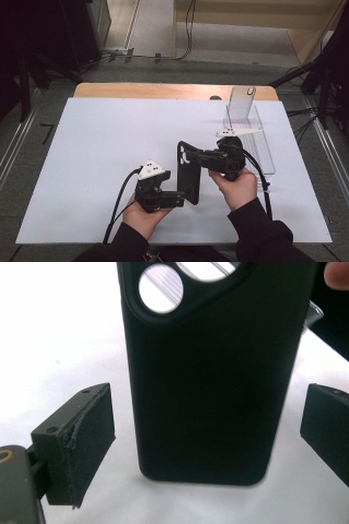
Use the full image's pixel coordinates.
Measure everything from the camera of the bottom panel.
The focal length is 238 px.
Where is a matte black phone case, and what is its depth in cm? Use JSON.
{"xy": [208, 377], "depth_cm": 10.9}
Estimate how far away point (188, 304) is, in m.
0.093
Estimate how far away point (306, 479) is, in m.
0.214
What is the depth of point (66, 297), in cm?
24.1
